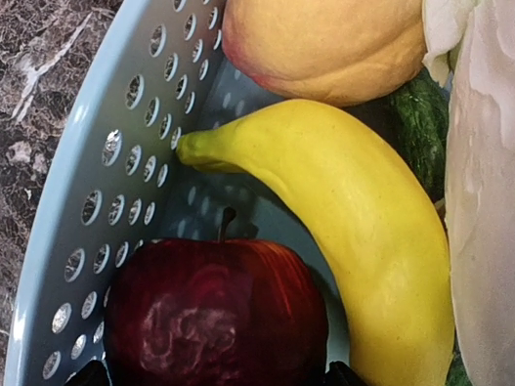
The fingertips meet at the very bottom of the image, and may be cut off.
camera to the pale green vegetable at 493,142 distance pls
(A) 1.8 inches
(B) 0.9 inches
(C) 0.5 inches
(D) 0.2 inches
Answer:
(A)
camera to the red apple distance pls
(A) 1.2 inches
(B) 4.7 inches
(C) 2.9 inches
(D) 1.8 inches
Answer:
(C)
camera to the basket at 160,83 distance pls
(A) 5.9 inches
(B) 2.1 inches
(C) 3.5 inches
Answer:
(C)
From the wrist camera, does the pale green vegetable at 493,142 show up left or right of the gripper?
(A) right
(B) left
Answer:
(A)
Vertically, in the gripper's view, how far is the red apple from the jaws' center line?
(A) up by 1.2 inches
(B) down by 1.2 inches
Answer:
(A)
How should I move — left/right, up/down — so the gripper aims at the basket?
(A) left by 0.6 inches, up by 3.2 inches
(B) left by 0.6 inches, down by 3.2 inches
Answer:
(A)
